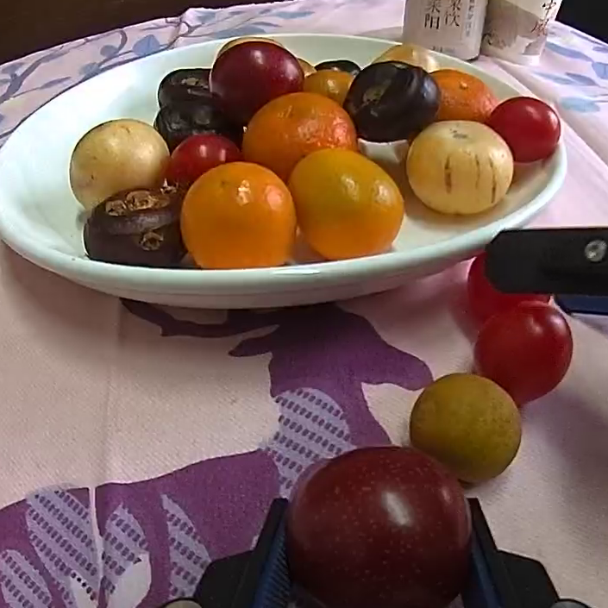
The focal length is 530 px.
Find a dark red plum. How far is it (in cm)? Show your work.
Location: (381, 536)
Edges: (287, 543), (470, 529)
Size in pixels = sqrt((470 - 287)^2 + (543 - 529)^2) = 184 px
True size ≈ 3.7 cm
Distance from the camera = focal length * true size / size in pixels = 530 * 3.7 / 184 = 10.7 cm
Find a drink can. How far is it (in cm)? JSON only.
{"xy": [444, 2], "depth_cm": 32.2}
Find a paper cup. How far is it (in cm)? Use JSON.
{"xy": [523, 11], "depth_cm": 33.3}
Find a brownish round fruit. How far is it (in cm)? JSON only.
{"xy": [465, 427], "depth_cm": 12.6}
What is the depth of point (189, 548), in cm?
12.3
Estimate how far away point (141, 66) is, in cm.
25.3
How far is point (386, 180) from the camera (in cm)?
16.5
